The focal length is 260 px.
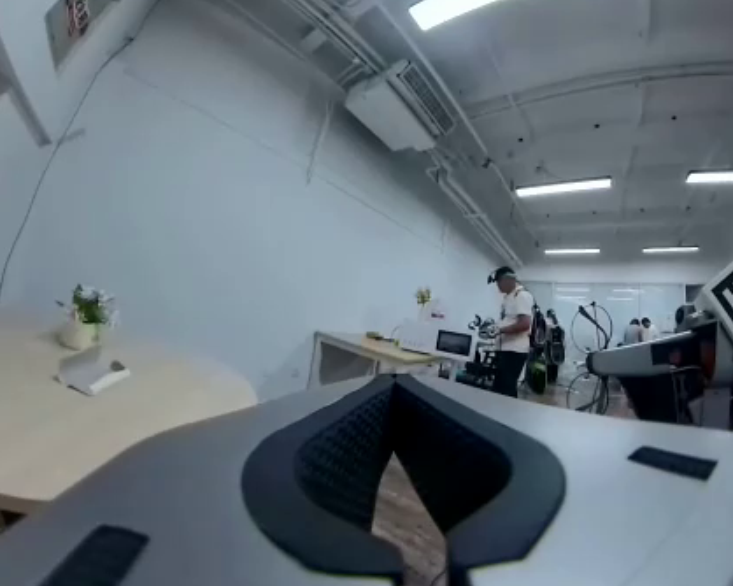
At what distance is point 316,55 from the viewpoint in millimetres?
1884

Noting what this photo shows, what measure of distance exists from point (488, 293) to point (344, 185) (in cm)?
495.6

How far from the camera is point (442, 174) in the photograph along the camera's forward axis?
2996mm

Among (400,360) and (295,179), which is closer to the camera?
(400,360)

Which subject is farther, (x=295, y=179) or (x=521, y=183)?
(x=521, y=183)

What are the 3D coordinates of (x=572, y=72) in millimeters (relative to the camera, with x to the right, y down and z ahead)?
(1972, -2028, 1525)

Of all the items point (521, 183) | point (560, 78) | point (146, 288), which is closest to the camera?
point (146, 288)

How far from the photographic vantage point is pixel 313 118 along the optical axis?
2119 millimetres

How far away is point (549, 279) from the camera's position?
569.2 cm

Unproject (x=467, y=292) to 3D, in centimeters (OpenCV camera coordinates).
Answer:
(199.1, 2.1, 504.0)

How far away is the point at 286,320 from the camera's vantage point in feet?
7.364

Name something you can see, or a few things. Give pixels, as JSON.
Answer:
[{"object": "little potted plant", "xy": [86, 314]}]

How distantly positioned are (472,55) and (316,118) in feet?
5.395

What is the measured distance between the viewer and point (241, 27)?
1.400 metres

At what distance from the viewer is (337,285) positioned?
8.600 feet

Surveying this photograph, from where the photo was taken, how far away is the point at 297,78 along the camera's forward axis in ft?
6.214

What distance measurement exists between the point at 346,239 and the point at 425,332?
121.0 centimetres

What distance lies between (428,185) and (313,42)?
253.9 cm
